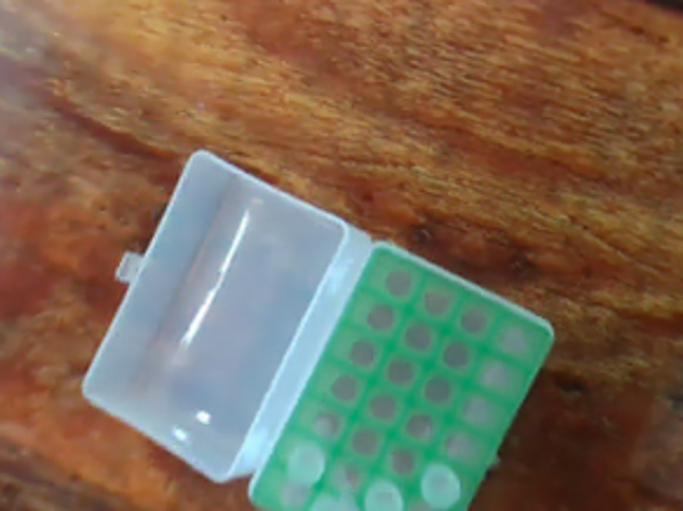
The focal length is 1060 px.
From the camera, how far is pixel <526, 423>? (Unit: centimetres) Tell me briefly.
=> Pixel <526, 423> lies at roughly 56.7 cm from the camera.
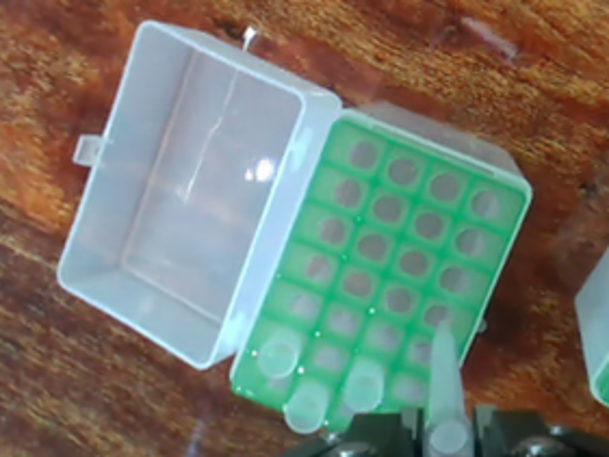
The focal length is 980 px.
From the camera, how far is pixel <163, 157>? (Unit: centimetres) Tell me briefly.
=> Pixel <163, 157> lies at roughly 52.1 cm from the camera.
